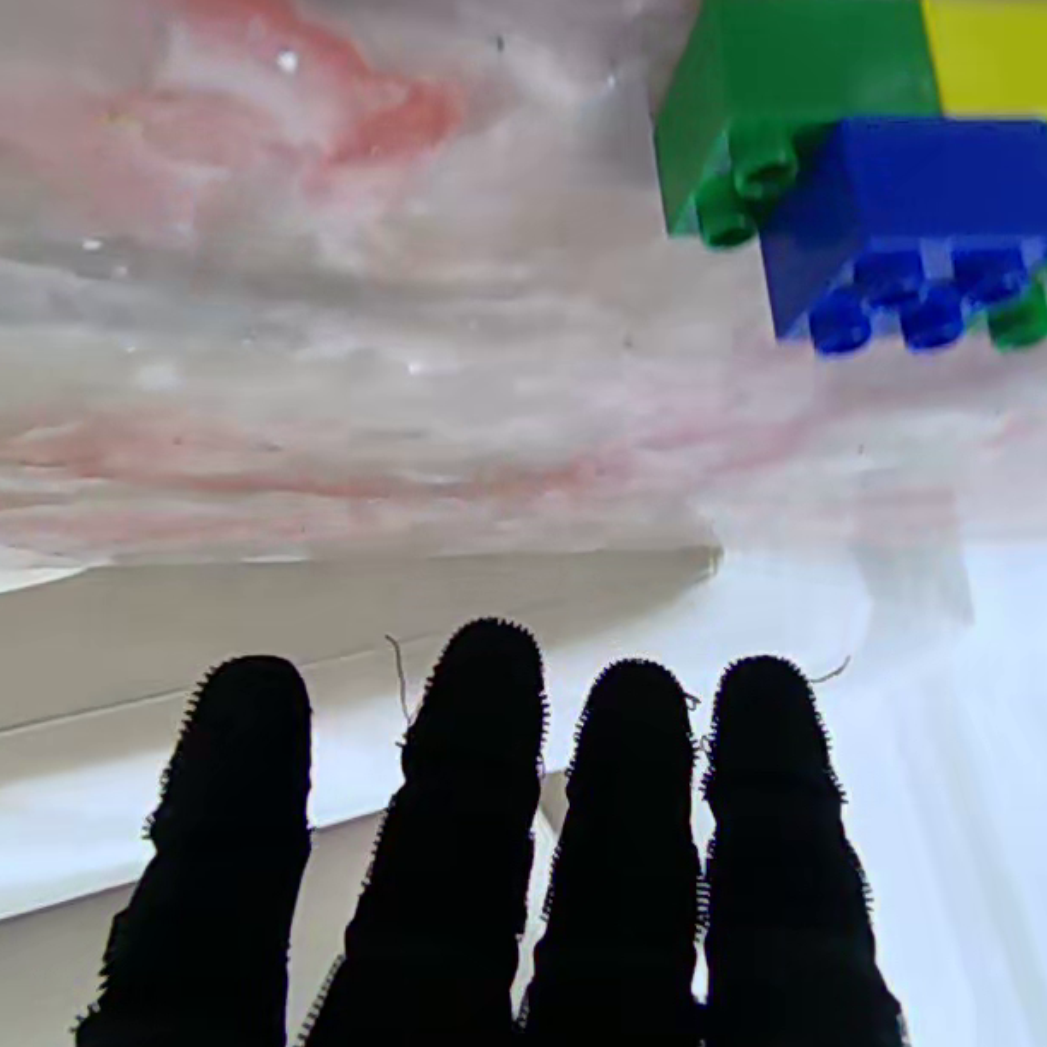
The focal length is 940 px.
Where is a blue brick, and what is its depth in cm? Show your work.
Position in the image: (914, 230)
Edge pixels: (909, 119), (922, 350)
Span in the image = √((922 - 909)² + (350 - 119)²) = 231 px
Actual span ≈ 3.3 cm
Depth = focal length · actual span / span in the image = 940 · 3.3 / 231 = 13.4 cm
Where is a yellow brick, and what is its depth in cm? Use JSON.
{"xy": [1027, 55], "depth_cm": 13.2}
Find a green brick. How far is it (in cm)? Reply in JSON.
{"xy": [799, 64], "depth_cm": 12.5}
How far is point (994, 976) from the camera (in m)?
0.644
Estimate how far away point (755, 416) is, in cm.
33.0
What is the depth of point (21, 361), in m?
0.216
